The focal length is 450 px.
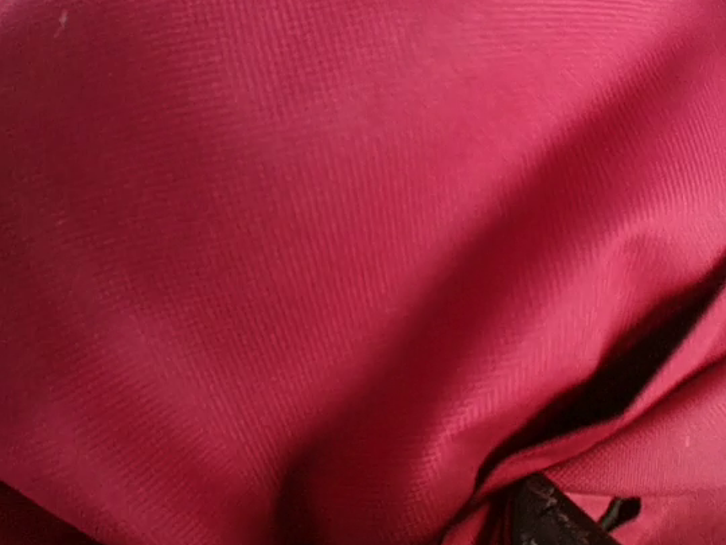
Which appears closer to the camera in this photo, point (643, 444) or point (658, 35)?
point (658, 35)

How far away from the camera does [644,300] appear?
0.078 metres

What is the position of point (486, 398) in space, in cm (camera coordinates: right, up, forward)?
(2.1, -2.2, 7.4)

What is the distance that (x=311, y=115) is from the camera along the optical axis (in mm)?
64

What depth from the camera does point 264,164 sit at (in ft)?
0.213

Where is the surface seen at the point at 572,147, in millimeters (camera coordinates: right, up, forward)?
(36, 22, 71)

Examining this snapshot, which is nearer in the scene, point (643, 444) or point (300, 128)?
point (300, 128)

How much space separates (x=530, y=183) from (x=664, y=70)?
0.036 meters

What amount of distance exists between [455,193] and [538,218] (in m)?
0.016

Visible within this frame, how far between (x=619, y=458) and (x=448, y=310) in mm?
58

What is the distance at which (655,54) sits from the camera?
65mm

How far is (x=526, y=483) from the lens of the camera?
87mm

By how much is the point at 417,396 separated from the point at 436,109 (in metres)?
0.048

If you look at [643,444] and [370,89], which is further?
[643,444]

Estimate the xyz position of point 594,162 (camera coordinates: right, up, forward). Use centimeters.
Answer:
(4.1, 1.9, 7.1)

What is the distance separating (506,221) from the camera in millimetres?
74

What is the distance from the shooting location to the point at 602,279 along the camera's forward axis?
0.239 feet

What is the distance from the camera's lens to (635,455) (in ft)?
0.284

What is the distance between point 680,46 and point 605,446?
85 millimetres

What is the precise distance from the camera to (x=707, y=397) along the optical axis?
0.278ft
